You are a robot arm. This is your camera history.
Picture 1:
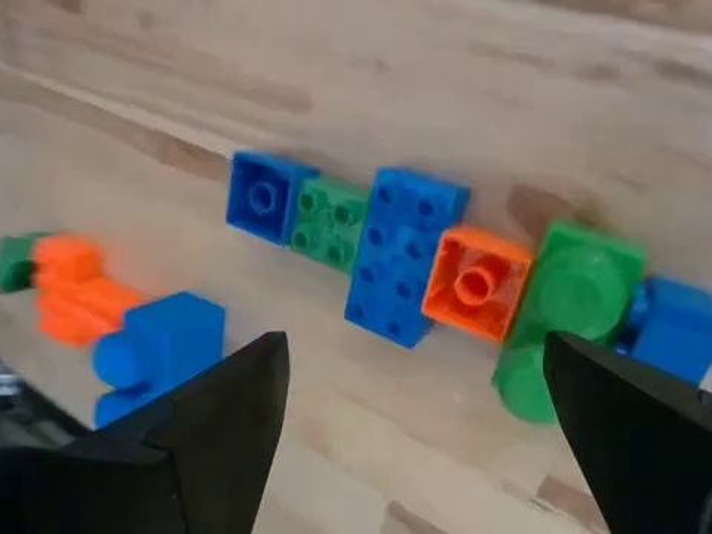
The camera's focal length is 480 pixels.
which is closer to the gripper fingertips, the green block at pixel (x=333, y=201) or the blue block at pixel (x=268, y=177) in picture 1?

The green block.

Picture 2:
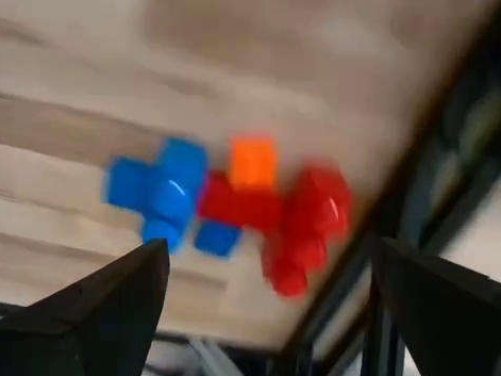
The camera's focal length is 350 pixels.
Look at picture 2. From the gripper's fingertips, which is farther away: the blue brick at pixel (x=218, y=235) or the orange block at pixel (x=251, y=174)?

The blue brick.

